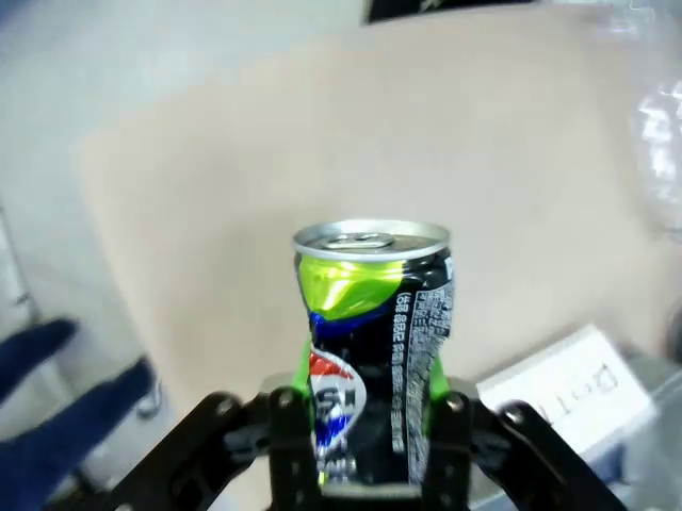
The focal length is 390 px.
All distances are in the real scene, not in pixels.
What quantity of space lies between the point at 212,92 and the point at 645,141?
0.387 meters

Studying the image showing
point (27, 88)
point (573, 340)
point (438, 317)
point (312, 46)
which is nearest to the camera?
point (438, 317)

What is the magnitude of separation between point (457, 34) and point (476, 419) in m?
0.268

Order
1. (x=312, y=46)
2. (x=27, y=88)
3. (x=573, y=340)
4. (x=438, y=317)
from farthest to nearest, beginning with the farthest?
(x=27, y=88) → (x=573, y=340) → (x=312, y=46) → (x=438, y=317)

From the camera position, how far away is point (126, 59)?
100.7 cm

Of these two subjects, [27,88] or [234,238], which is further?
[27,88]

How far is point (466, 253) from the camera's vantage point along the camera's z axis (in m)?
0.282

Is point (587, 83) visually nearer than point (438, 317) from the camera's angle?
No

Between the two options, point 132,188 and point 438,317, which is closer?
point 438,317

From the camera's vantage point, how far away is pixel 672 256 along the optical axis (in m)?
0.304

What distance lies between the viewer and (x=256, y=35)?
3.399 ft

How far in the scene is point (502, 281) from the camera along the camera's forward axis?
11.38 inches

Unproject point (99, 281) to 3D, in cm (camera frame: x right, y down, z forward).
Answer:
(-80.4, 6.8, 111.3)

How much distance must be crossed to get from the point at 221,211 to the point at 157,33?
114.5 cm

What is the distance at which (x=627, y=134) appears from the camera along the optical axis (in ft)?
0.903

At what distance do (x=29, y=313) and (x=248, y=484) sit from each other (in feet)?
4.416

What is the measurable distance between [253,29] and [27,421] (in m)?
1.777

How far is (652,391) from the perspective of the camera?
0.234 metres

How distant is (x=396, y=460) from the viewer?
0.373ft

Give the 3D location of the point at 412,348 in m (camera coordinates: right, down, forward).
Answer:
(0.021, 0.026, 0.111)

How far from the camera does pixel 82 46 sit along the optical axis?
0.979m

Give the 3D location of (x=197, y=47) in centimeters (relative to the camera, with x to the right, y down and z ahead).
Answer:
(-44.9, -67.0, 102.5)
